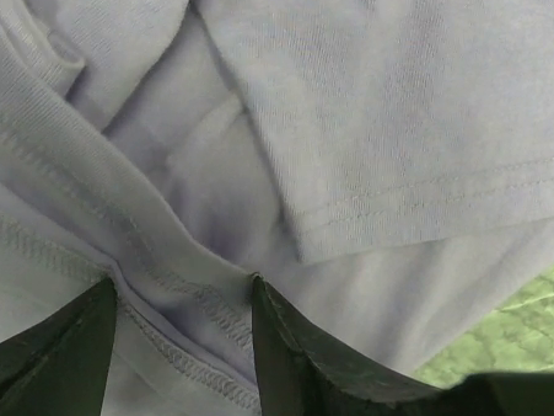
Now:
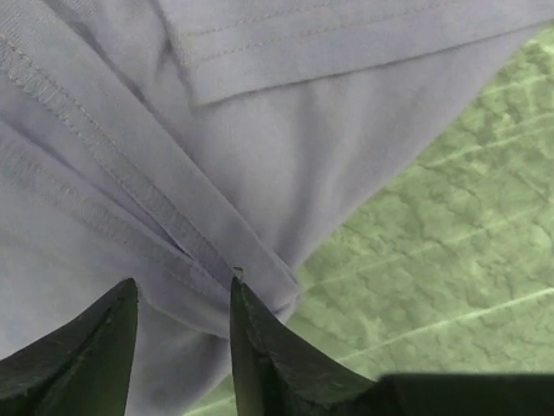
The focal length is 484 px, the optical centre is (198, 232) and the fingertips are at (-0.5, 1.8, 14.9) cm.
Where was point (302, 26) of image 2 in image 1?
[410, 200]
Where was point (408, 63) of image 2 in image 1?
[502, 230]
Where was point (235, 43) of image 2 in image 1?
[347, 214]
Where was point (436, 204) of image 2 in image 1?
[509, 343]
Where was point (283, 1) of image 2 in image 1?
[394, 180]
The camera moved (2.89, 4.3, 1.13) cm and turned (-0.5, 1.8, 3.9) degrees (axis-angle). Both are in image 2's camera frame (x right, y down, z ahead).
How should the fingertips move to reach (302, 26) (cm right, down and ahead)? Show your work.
Same point in image 1: (410, 200)
Lens distortion: small
Corrected for the turn = (410, 200) rotated by (0.5, -1.8, -3.9) degrees = (390, 183)
Shift in y = 183 - 26 = 157 px
Pixels from centre = 183 - 232 = -49 px
Depth = (focal length * move down - pixels from centre * move ahead) / shift = (484 * 4.3 - (-49) * 1.13) / 157 = (2081.2 - (-55.37)) / 157 = 2136.57 / 157 = 13.6 cm
Right of the camera = (x - centre x) * depth / focal length = (302 - 198) * 13.6 / 484 = 2.9 cm
Down from the camera = (y - centre y) * depth / focal length = (26 - 232) * 13.6 / 484 = -5.8 cm
Offset = (right, down, depth) - fingertips = (2.9, -5.8, 13.6) - (-0.5, 1.8, 14.9) = (3.4, -7.6, -1.3) cm
If I closed now, would that point be between the fingertips? no
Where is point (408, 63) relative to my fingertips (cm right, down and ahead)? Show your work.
Same point in image 1: (502, 230)
Lens distortion: small
Corrected for the turn = (502, 230) rotated by (0.5, -1.8, -3.9) degrees = (480, 206)
Shift in y = 206 - 63 = 143 px
Pixels from centre = 206 - 232 = -26 px
Depth = (focal length * move down - pixels from centre * move ahead) / shift = (484 * 4.3 - (-26) * 1.13) / 143 = (2081.2 - (-29.38)) / 143 = 2110.58 / 143 = 14.8 cm
Right of the camera = (x - centre x) * depth / focal length = (408 - 198) * 14.8 / 484 = 6.4 cm
Down from the camera = (y - centre y) * depth / focal length = (63 - 232) * 14.8 / 484 = -5.2 cm
Offset = (right, down, depth) - fingertips = (6.4, -5.2, 14.8) - (-0.5, 1.8, 14.9) = (6.9, -7.0, -0.1) cm
If I closed now, would that point be between the fingertips? no
